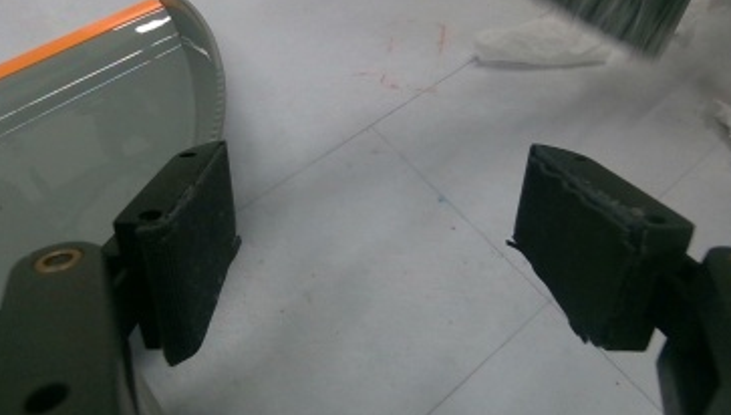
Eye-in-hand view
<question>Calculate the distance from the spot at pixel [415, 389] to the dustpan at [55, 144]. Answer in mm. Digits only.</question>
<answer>168</answer>
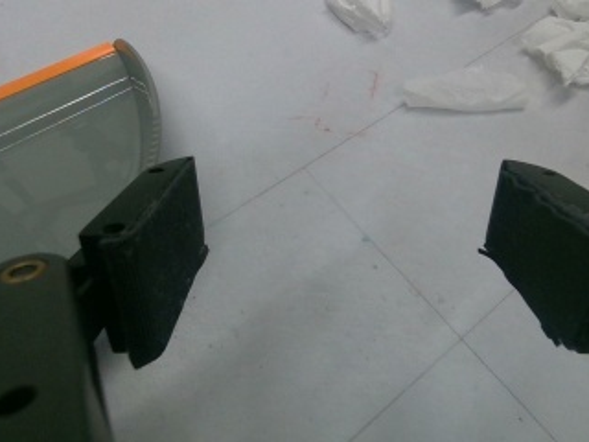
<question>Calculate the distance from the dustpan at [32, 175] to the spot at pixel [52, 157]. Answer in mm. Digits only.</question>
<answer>11</answer>
